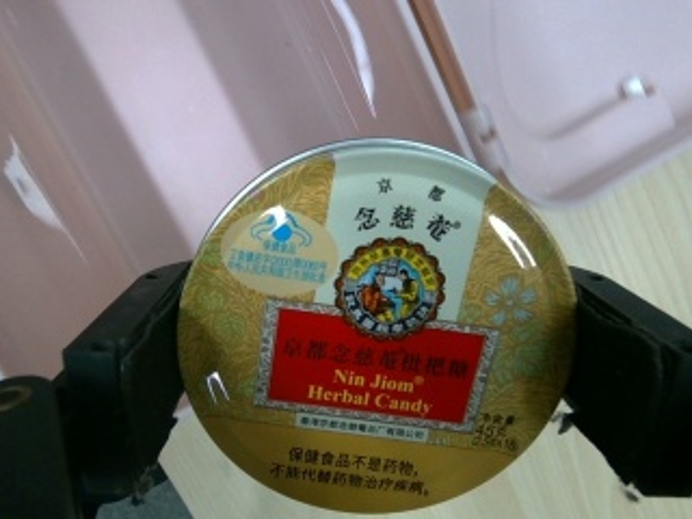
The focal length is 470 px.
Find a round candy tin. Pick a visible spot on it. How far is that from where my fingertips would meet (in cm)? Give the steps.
Where the fingertips would meet: pixel (360, 286), depth ≈ 11.2 cm
Round candy tin: pixel (379, 297), depth ≈ 6.8 cm
Forward = object depth - fingertip depth = 6.8 - 11.2 = -4.4 cm
Right of the fingertips ≈ -0.1 cm
Down from the fingertips ≈ -0.1 cm
Straight-line distance = sqrt(forward^2 + right^2 + down^2) = sqrt((-4.4)^2 + (-0.1)^2 + (-0.1)^2) = 4.4 cm
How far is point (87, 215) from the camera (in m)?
0.251
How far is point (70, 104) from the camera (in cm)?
24.3
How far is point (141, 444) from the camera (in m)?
0.066
